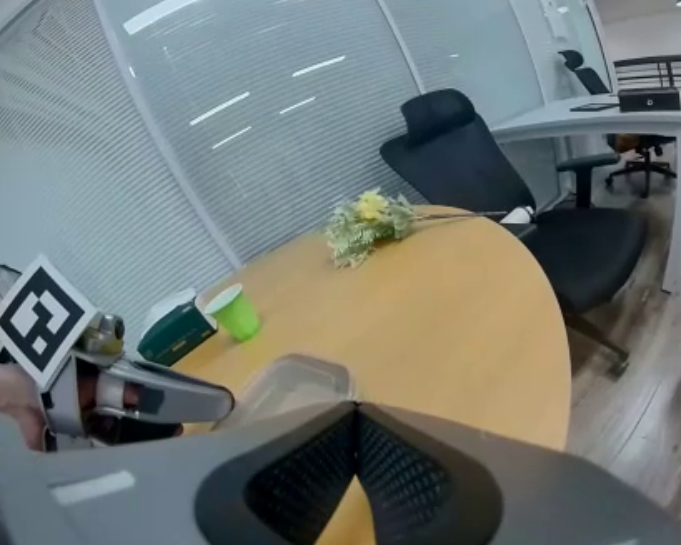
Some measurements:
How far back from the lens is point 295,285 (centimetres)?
50.9
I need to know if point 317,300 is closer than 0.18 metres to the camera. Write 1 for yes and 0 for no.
0
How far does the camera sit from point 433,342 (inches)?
8.7
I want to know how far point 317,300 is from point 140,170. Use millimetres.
903
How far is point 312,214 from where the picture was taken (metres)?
1.030
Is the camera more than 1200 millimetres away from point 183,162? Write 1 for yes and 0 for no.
0
